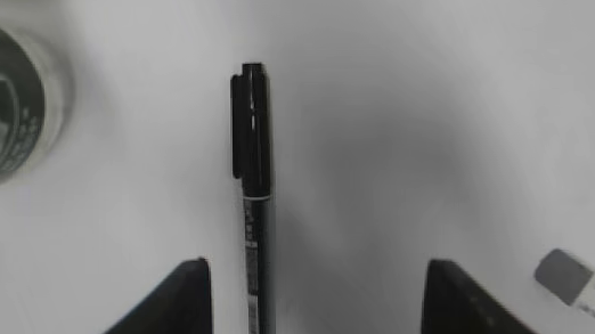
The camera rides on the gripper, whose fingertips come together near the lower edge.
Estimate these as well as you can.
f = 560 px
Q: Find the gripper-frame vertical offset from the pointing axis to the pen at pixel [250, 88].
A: up by 2.6 centimetres
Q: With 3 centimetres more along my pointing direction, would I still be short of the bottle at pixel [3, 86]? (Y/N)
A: Y
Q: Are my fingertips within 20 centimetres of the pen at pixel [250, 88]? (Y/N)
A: Y
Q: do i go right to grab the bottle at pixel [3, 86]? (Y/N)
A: N
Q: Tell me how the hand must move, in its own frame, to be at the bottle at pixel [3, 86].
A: left by 8.7 centimetres; up by 3.6 centimetres; forward by 5.4 centimetres
